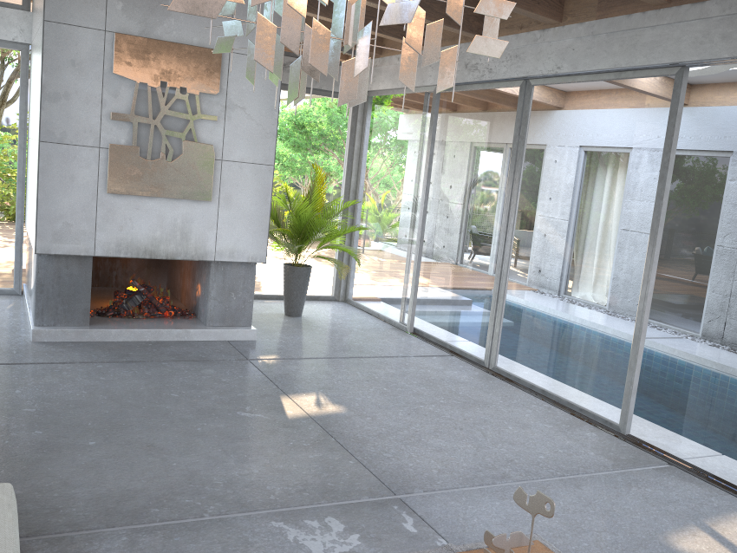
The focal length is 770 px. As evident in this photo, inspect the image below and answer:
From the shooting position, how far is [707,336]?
32.9 ft

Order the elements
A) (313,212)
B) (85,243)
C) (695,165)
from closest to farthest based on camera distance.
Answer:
1. (85,243)
2. (313,212)
3. (695,165)

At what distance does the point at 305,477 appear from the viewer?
14.5 feet

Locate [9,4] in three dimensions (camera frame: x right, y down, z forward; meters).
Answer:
(-3.68, -2.79, 8.06)

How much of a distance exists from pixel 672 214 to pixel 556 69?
16.9 ft

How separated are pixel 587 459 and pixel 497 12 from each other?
13.2 feet

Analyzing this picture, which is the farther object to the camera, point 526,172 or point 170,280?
point 170,280

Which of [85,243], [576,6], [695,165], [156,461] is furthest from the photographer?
[695,165]

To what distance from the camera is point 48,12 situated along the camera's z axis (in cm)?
634

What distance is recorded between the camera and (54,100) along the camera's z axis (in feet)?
21.2

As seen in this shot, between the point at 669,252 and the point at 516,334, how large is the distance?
15.7ft

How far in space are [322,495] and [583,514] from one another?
1.47m

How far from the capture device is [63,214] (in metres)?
6.65

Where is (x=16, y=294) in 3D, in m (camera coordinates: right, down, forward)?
(-3.86, 0.20, 8.56)

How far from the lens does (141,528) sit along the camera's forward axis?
3653 mm

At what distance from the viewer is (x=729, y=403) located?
7.26 m

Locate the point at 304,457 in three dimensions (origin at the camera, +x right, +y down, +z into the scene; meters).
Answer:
(-0.39, 1.11, 4.72)

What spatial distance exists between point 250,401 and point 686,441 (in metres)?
3.31

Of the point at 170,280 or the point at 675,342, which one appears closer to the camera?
the point at 170,280

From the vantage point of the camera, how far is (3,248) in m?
8.46

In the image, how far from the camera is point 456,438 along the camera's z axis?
5.34 m

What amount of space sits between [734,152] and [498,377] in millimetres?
5061

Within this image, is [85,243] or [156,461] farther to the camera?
[85,243]
